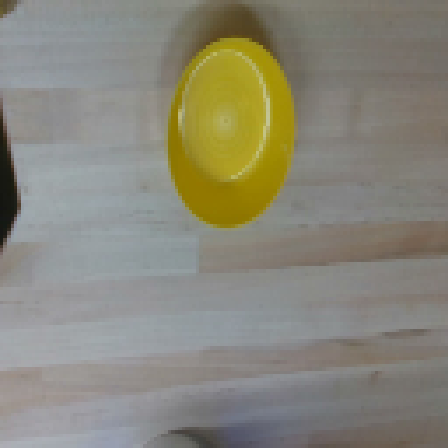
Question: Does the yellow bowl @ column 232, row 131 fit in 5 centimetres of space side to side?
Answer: nope

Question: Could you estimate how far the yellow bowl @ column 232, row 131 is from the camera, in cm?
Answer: 41.0

